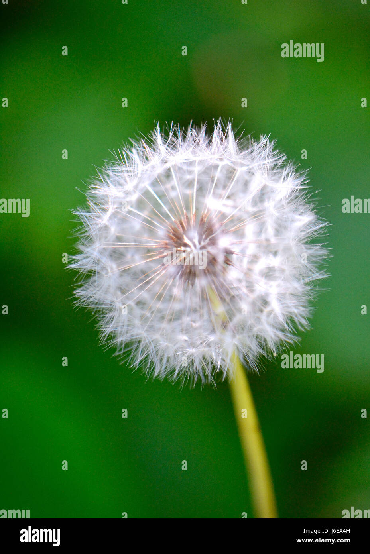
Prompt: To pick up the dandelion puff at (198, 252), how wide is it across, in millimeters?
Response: I'd estimate 42 mm.

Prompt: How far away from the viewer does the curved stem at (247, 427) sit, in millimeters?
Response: That's 84 mm.

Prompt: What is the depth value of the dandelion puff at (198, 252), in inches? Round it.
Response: 3 in.

